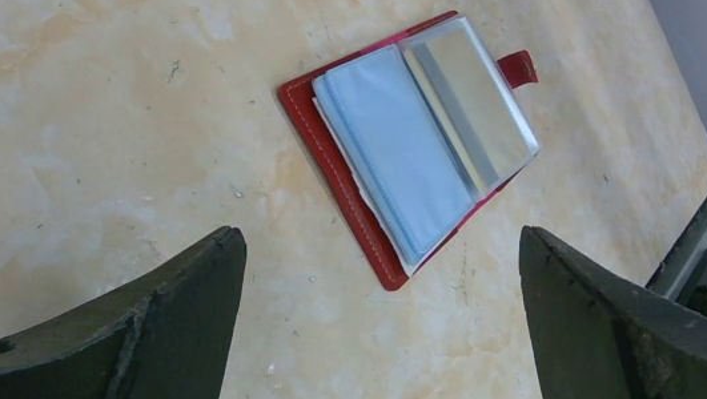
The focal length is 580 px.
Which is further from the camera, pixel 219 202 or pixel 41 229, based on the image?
pixel 219 202

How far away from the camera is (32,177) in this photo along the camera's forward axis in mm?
180

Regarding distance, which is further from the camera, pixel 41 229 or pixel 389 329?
pixel 389 329

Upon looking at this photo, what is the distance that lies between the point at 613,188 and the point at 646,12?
0.905 feet

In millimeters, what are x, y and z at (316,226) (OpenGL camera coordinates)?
(-15, -11, -244)

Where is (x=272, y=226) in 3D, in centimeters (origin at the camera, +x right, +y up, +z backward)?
(-3.2, -1.0, -23.0)

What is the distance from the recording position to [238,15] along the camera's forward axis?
0.804 feet

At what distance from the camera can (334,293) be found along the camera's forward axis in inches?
9.52

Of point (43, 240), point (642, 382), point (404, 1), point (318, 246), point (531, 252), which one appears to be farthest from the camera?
point (404, 1)

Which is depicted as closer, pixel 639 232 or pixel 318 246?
pixel 318 246

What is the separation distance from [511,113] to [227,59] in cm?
17.5

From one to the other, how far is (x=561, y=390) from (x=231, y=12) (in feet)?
0.647

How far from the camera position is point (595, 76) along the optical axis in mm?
465

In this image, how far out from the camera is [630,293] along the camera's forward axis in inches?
3.85

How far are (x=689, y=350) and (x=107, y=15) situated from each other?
0.207 metres

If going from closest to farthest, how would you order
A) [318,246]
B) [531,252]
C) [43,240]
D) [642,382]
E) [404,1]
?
[642,382] < [531,252] < [43,240] < [318,246] < [404,1]

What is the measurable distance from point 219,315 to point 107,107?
105mm

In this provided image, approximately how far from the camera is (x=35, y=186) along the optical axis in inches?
7.08

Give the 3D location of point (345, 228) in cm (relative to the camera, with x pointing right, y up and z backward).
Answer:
(-0.3, -1.2, -25.4)

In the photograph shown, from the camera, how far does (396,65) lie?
0.287m

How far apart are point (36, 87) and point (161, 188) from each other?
0.166 feet

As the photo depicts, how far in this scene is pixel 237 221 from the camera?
22.1 centimetres

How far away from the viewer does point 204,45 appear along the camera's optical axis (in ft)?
0.755
